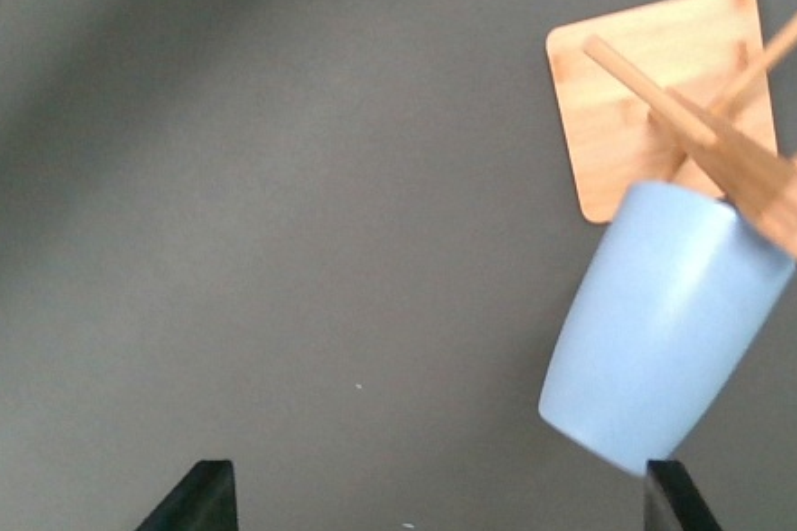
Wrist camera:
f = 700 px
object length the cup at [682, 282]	112 mm
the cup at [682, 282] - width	71 mm
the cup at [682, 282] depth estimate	269 mm
